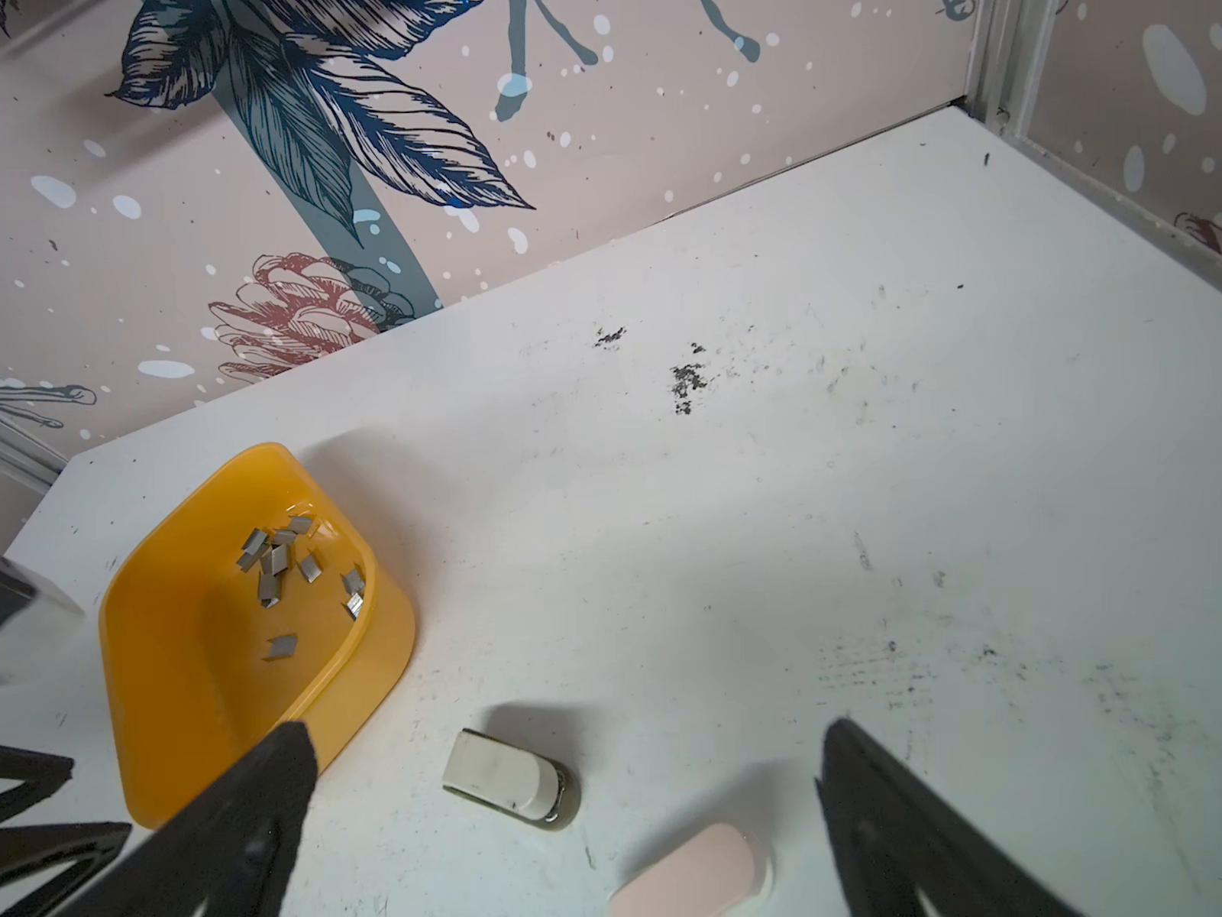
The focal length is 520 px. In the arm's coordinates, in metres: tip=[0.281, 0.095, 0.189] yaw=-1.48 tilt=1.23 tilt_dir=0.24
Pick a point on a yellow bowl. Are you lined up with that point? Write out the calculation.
Yellow bowl: pixel (194, 682)
Where the gripper would land if lowered vertically: (704, 843)
Error right in the image ≈ -0.345 m
Error up in the image ≈ 0.107 m
Image right, in the arm's axes = (cos(yaw), sin(yaw)) = (cos(-1.48), sin(-1.48)) = (0.091, -0.996)
Image up, in the arm's axes = (-sin(yaw), cos(yaw)) = (0.996, 0.091)
Move = error right × image right + error up × image up = -0.345 × (0.091, -0.996) + 0.107 × (0.996, 0.091) = (0.075, 0.353) m
Goal = tip + move = (0.281, 0.095) + (0.075, 0.353) = (0.356, 0.448) m
Distance to move = √(0.075² + 0.353²) = 0.361 m
Lined up (within 0.02 m)? 0.361 ≥ 0.02, so no
